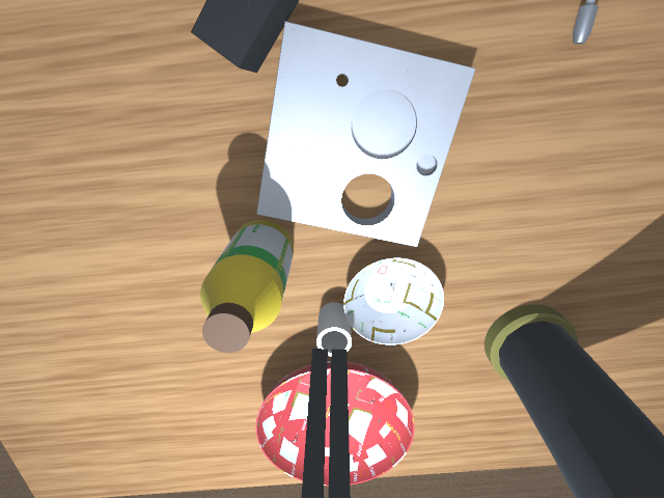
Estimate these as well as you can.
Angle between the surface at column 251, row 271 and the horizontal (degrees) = 60°
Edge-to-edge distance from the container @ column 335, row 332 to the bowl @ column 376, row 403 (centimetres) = 0.9 cm
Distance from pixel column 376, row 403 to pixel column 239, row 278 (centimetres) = 26.2 cm
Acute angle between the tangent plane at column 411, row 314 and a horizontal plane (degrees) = 45°
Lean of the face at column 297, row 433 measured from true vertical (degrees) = 48°
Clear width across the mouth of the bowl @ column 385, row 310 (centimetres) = 9.4 cm
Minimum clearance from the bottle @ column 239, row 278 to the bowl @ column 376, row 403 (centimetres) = 8.5 cm
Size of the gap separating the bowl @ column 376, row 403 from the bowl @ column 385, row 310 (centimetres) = 2.6 cm
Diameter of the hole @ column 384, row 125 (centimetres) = 5.4 cm
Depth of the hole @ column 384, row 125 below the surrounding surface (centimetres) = 0.4 cm
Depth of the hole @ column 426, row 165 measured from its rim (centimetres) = 0.7 cm
